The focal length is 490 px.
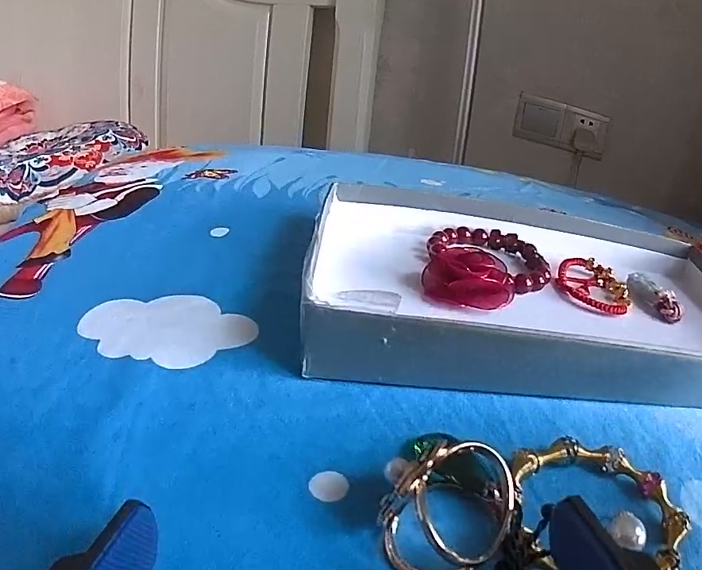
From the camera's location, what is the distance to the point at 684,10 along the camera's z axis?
65.5 centimetres

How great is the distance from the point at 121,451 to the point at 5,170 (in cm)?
65.1

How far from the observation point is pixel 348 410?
17.5 cm

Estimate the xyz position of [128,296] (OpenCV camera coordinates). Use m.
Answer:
(-0.116, 0.003, 0.238)

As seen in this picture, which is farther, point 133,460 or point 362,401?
point 362,401

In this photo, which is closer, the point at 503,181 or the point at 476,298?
the point at 476,298

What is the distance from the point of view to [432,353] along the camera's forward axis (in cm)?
18.1

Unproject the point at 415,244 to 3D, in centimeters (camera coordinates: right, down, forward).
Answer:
(4.0, -2.6, 30.5)

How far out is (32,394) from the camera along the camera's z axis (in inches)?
6.50

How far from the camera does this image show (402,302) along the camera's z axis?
0.810ft

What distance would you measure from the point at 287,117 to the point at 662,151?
0.71 m

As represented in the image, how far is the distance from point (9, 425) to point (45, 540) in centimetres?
6.0

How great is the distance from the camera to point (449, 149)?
2.923ft

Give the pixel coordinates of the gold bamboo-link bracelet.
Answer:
(603, 483)

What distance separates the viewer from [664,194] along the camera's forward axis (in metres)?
0.81

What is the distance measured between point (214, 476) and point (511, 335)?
0.12 metres

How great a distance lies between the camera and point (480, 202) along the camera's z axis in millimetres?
328

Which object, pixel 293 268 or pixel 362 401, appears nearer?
pixel 362 401
